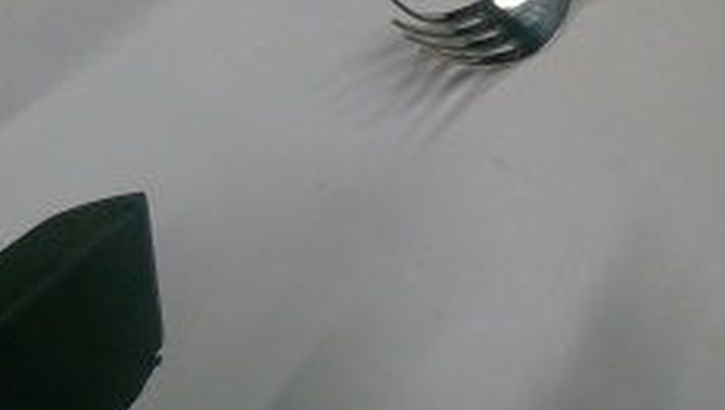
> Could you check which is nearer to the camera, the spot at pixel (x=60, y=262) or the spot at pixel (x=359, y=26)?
The spot at pixel (x=60, y=262).
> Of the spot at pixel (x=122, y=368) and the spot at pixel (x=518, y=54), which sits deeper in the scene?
The spot at pixel (x=518, y=54).
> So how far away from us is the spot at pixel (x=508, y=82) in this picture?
Approximately 6.8 inches.
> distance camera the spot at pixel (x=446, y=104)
Approximately 6.6 inches.
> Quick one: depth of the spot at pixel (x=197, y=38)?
Approximately 7.0 inches.
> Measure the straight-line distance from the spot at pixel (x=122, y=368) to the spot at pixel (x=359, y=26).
Approximately 4.9 inches.
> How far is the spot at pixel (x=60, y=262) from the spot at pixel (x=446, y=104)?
Approximately 4.4 inches.
